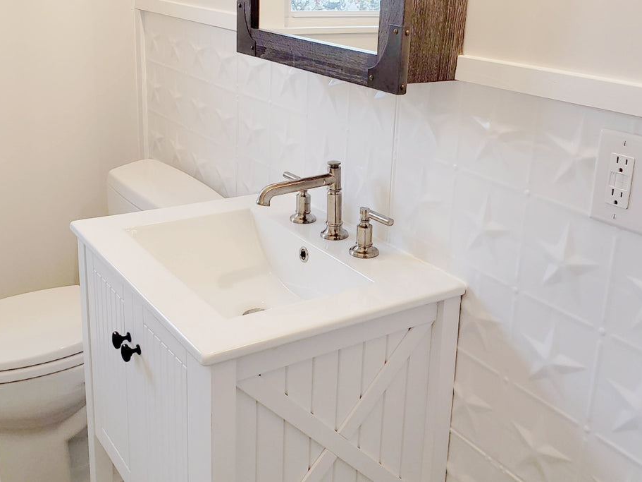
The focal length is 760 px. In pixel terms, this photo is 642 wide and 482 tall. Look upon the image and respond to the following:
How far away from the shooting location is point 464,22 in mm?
1155

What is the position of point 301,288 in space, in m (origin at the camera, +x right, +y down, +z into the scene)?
(-0.04, 0.09, 1.47)

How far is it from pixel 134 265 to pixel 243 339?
0.34 m

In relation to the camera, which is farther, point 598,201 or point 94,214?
point 94,214

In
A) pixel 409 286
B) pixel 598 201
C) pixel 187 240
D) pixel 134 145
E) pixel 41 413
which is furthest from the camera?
pixel 134 145

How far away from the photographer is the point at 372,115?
139 cm

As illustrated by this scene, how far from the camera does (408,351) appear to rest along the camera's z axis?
126 centimetres

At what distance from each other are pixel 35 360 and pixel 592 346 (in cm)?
127

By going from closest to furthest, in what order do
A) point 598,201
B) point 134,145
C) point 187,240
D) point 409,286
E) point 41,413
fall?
point 598,201
point 409,286
point 187,240
point 41,413
point 134,145

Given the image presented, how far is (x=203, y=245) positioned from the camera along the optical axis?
1544 millimetres

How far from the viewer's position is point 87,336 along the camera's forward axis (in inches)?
62.3

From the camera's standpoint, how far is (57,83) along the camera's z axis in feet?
7.10

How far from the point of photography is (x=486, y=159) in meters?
1.17

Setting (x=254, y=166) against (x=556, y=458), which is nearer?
(x=556, y=458)

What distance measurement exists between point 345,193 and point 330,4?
0.38m

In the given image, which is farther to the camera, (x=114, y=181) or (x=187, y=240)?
(x=114, y=181)

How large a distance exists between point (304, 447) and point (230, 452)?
139 millimetres

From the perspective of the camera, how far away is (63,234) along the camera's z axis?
7.51 ft

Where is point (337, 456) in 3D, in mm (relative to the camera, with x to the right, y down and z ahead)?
(26, 348, 1231)

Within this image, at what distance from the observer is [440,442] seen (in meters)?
1.35

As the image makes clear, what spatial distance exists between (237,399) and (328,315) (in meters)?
0.18

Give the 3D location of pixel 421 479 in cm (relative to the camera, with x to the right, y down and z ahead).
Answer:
(18, 43, 137)

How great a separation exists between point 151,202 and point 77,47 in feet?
1.94
